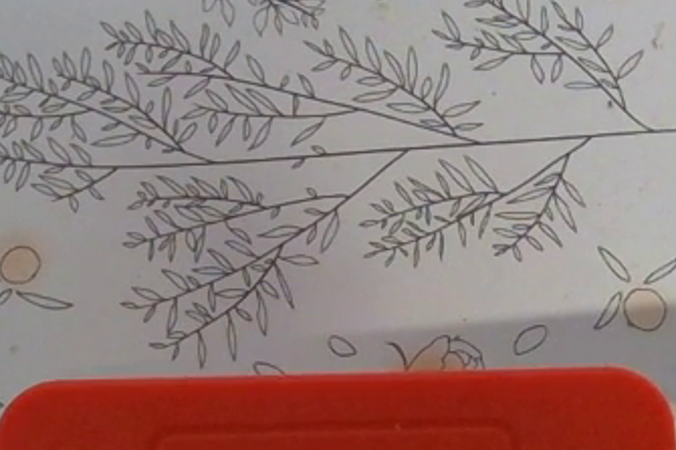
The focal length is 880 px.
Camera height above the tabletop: 0.180 m
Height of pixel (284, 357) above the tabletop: 0.000 m
